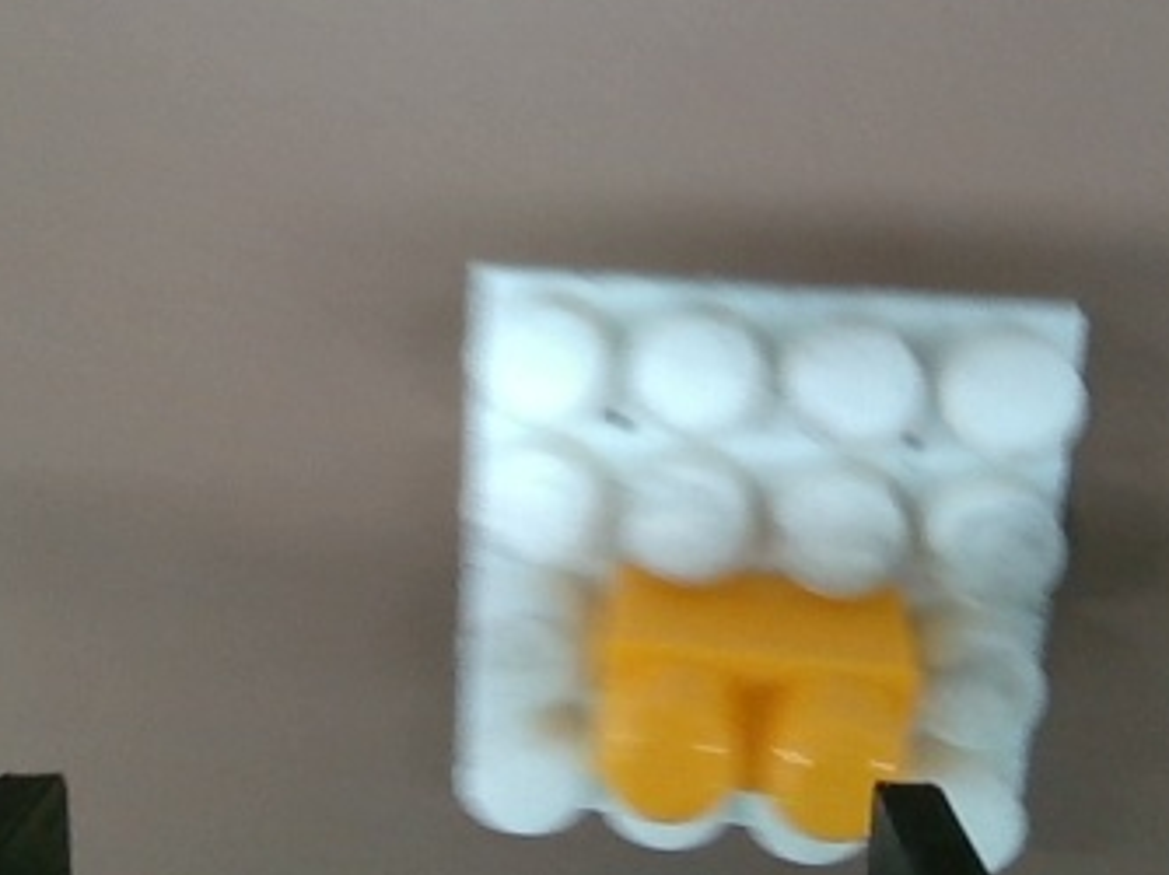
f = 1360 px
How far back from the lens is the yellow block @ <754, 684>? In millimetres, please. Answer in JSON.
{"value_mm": 266}

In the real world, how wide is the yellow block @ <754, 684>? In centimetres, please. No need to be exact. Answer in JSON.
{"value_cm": 6}

